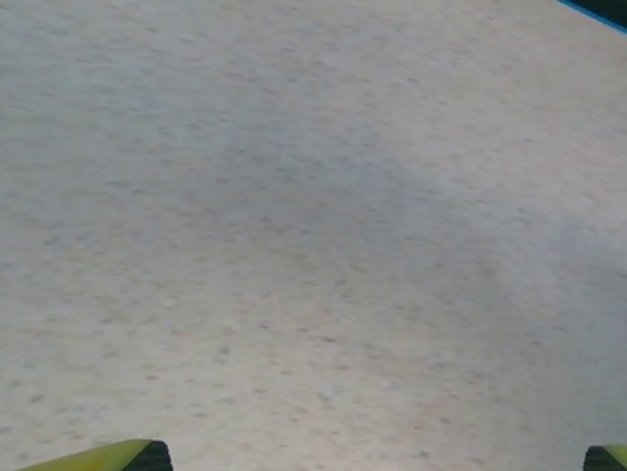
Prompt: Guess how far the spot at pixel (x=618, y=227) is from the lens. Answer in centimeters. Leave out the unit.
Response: 47.9

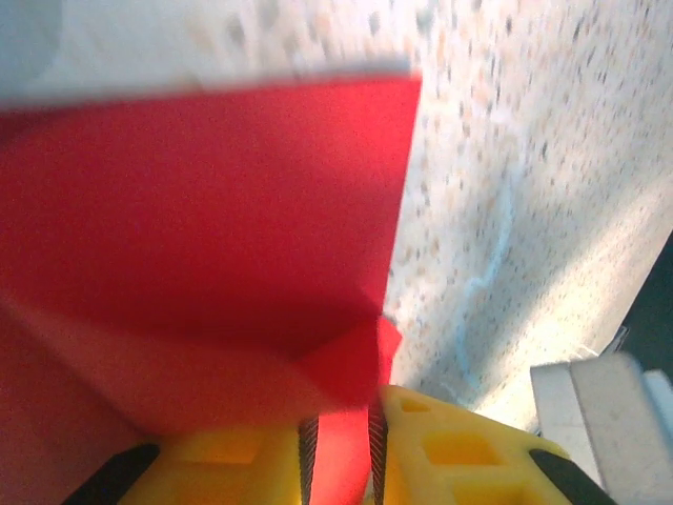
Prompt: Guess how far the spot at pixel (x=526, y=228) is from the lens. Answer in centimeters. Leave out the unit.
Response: 14.1

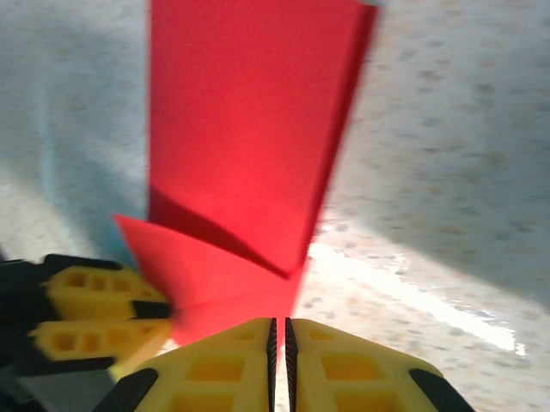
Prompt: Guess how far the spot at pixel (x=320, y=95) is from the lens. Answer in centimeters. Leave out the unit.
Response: 11.3

